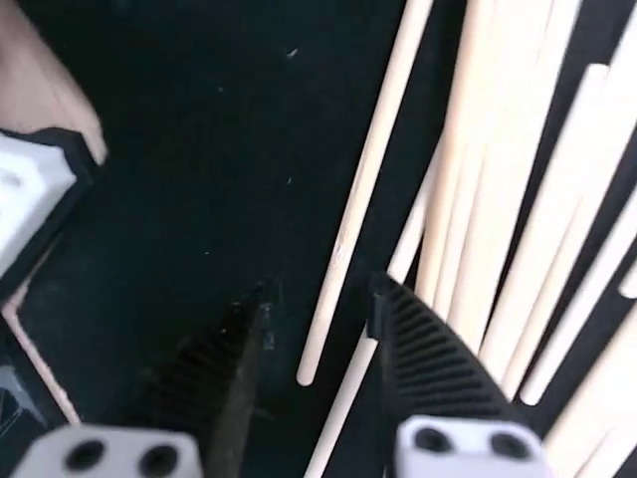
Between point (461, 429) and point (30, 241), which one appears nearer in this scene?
point (461, 429)

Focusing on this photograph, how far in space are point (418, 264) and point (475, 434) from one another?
66 mm

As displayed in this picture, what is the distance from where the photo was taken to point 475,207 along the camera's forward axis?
12.9 cm

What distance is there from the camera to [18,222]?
0.385ft

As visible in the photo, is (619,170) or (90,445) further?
(619,170)

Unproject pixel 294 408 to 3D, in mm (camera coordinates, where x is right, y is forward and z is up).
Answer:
(-13, 159, -60)

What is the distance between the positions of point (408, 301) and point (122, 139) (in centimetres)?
9.1

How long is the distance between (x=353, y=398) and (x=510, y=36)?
4.78 inches

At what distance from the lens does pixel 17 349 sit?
150mm

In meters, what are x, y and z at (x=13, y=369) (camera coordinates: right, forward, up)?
(-0.108, 0.152, -0.044)

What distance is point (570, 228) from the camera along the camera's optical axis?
13.2cm

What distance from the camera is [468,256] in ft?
0.440

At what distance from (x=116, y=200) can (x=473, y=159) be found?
0.103 metres

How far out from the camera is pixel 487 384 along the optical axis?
92 millimetres

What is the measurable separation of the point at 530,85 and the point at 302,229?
74mm

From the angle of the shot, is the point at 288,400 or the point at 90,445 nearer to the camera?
the point at 90,445

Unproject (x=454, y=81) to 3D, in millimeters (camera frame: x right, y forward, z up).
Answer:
(33, 119, 42)

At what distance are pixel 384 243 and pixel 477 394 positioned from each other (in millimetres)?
57

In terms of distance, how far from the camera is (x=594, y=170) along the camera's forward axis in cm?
12.6

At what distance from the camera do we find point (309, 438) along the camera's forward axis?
16.4 centimetres

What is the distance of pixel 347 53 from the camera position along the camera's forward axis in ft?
0.387
